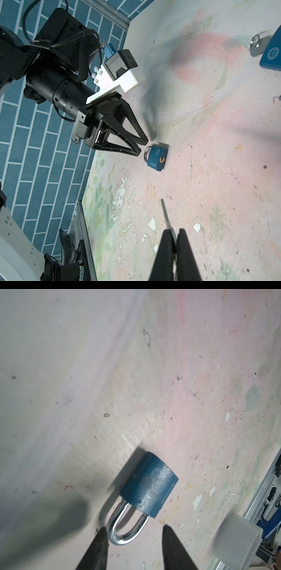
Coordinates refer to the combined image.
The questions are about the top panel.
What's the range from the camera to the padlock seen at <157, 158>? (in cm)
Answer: 26.4 cm
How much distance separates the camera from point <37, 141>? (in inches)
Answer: 26.3 in
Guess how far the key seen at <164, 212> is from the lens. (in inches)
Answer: 9.6 in
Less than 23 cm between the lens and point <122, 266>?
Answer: no
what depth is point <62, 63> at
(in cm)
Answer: 26.7 cm
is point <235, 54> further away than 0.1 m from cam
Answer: yes
